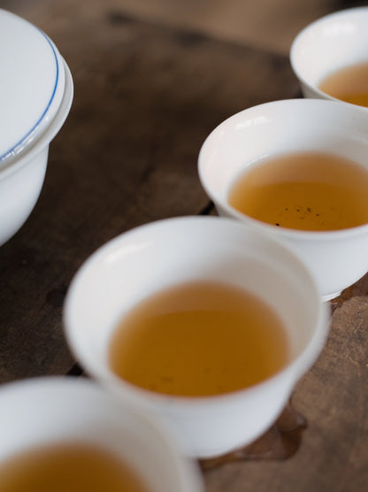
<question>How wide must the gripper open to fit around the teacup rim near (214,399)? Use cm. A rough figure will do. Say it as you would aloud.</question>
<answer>Six centimetres</answer>
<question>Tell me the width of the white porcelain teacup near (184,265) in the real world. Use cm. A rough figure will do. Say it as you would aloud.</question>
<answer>Six centimetres</answer>
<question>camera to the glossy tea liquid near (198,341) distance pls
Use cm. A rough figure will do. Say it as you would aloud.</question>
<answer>Twenty-nine centimetres</answer>
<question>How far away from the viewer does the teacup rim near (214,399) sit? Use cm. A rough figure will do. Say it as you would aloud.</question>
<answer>Twenty-four centimetres</answer>
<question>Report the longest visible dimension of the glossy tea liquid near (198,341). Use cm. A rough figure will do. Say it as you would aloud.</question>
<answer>Five centimetres</answer>
